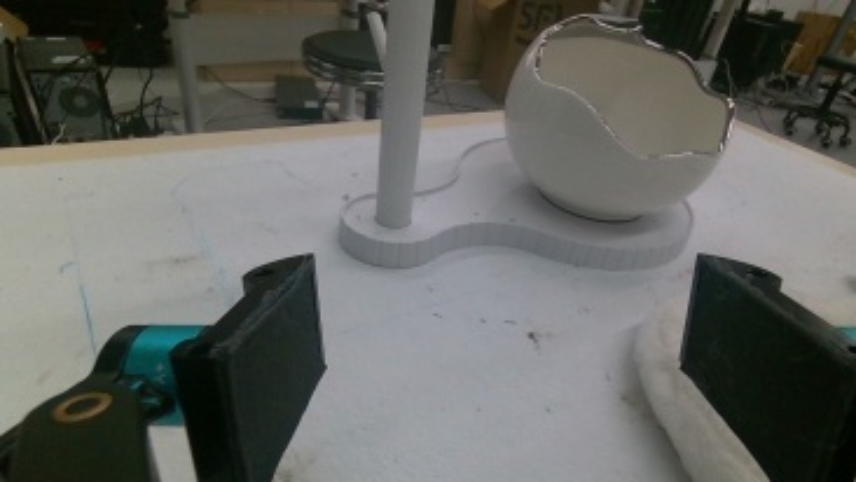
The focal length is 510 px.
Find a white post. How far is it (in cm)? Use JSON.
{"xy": [408, 33], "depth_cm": 22.6}
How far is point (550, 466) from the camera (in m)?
0.188
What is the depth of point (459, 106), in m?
2.554
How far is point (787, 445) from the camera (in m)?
0.076
